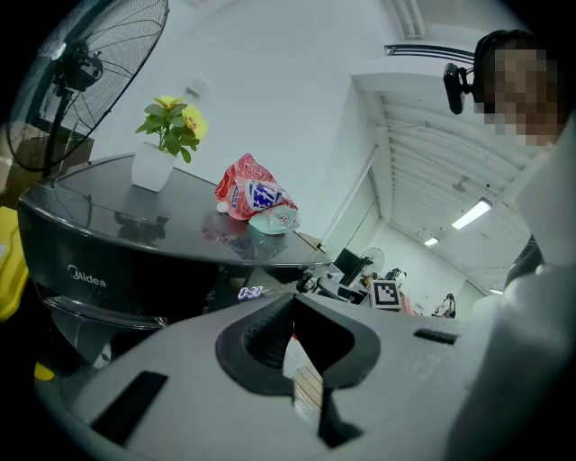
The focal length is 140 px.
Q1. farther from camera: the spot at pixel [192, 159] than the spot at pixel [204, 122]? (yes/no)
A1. Yes

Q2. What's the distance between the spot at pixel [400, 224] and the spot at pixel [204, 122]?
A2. Roughly 5.555 m

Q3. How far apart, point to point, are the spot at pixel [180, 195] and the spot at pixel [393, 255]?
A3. Roughly 5.418 m

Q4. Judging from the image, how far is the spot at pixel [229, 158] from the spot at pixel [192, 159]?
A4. Roughly 0.218 m

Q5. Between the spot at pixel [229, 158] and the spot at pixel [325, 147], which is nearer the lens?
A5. The spot at pixel [229, 158]

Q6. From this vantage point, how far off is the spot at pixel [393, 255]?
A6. Roughly 3.969 m

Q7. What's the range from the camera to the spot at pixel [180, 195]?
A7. Roughly 0.221 m

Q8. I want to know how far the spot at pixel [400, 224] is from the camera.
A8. Roughly 3.995 m

